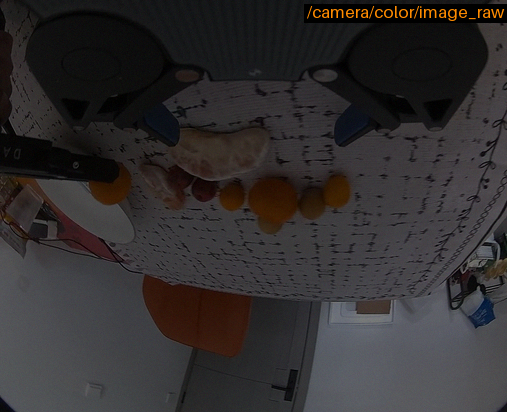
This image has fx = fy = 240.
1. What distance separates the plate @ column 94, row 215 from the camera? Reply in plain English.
In this image, the depth of the plate @ column 94, row 215 is roughly 325 millimetres.
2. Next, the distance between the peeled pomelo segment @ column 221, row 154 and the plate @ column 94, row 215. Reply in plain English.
As the crow flies, the peeled pomelo segment @ column 221, row 154 to the plate @ column 94, row 215 is 287 millimetres.
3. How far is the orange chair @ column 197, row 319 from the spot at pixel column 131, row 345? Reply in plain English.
The vector from the orange chair @ column 197, row 319 to the spot at pixel column 131, row 345 has a length of 631 millimetres.
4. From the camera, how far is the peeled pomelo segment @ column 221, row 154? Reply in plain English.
The peeled pomelo segment @ column 221, row 154 sits 180 millimetres from the camera.
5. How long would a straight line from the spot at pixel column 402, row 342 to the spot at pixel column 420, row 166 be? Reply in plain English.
Straight-line distance, the spot at pixel column 402, row 342 to the spot at pixel column 420, row 166: 1640 millimetres.
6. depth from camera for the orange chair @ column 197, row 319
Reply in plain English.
The scene depth at the orange chair @ column 197, row 319 is 762 millimetres.
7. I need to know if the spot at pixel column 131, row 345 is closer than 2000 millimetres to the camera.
yes
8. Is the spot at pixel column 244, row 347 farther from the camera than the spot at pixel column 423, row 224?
yes
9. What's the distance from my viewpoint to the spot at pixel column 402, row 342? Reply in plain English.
The image puts the spot at pixel column 402, row 342 at a depth of 1143 millimetres.
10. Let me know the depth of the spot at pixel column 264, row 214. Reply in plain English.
The range from the camera to the spot at pixel column 264, row 214 is 195 millimetres.
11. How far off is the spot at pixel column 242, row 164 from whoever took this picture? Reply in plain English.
The z-distance from the camera to the spot at pixel column 242, row 164 is 180 millimetres.
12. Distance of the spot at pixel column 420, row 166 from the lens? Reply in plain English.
Measured from the camera, the spot at pixel column 420, row 166 is 155 millimetres away.
